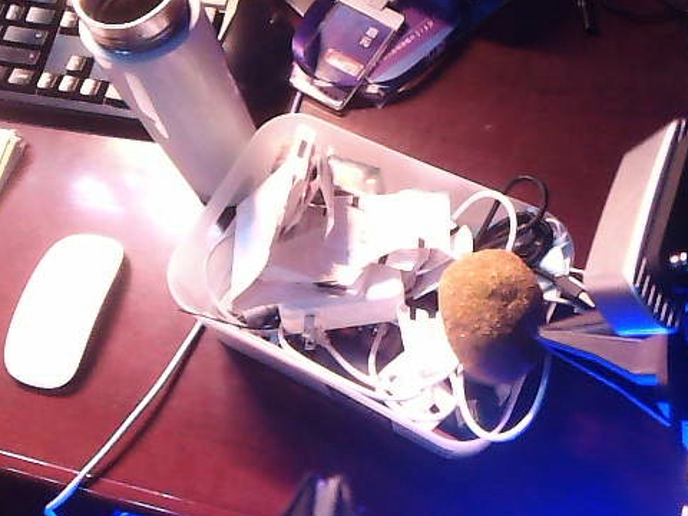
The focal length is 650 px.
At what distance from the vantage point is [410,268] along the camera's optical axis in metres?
0.410

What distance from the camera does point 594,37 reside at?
53.4cm

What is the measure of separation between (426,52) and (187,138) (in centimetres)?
22.5

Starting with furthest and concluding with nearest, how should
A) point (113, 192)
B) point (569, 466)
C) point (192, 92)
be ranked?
point (113, 192)
point (569, 466)
point (192, 92)

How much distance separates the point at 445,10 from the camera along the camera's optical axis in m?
0.551

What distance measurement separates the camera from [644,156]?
8.12 inches

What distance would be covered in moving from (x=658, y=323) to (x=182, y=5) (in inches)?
11.10

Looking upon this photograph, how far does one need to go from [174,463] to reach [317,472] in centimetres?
9.7

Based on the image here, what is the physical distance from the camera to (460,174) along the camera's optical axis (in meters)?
0.502

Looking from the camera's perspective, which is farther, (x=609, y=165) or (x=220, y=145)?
(x=609, y=165)

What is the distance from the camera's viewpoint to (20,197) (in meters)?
0.544

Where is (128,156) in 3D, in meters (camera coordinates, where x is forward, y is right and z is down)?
(0.546, -0.176, -0.083)

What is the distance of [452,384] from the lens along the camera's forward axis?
38.0cm

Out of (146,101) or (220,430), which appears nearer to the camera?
(146,101)

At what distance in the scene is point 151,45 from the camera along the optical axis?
34.7 centimetres

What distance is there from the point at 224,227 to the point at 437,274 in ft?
0.477

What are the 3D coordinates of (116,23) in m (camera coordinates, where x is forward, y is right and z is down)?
(0.355, -0.122, -0.126)

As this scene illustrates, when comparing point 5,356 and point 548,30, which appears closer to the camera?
point 5,356

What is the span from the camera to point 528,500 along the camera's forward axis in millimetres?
412

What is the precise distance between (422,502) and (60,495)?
238 millimetres

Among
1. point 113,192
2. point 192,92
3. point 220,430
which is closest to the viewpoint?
point 192,92

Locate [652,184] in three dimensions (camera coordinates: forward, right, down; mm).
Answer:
(194, 95, -23)

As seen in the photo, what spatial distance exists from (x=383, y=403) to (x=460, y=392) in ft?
0.163
